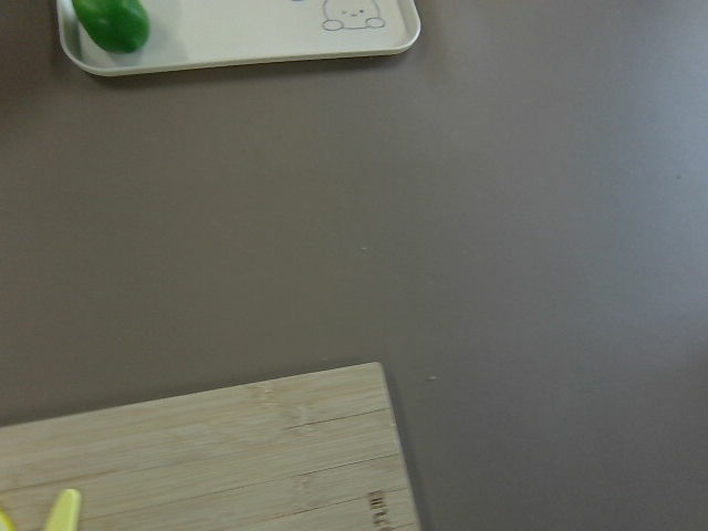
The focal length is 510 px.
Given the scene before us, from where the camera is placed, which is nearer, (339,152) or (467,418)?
(467,418)

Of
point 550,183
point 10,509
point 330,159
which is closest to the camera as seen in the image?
point 10,509

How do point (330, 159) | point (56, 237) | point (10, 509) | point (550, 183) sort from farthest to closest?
point (550, 183), point (330, 159), point (56, 237), point (10, 509)

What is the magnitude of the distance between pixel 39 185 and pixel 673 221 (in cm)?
52.3

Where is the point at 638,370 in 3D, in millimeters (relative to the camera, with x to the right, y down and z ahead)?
(226, 81, 408)

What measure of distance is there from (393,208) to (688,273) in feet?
0.88

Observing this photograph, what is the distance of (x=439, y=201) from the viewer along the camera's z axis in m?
0.42

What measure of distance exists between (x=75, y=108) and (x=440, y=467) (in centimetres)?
38.1

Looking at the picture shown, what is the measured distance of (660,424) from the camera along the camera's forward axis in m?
0.40

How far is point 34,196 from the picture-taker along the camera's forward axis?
0.37 meters

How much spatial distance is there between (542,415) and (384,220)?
190 mm

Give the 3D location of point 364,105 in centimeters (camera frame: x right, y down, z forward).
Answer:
(0.9, -14.0, 44.2)

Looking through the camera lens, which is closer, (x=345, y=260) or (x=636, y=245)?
(x=345, y=260)

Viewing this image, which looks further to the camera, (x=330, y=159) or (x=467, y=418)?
(x=330, y=159)

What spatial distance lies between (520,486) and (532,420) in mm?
47

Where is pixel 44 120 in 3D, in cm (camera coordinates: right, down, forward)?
(-23.5, -11.3, 38.9)

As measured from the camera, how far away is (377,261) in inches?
15.70

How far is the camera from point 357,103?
44.1cm

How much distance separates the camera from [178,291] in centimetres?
36.6

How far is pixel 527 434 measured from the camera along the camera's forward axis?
14.78 inches

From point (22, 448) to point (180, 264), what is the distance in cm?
14.8

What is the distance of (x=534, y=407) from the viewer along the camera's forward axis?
383 mm

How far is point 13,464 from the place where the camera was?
0.30m
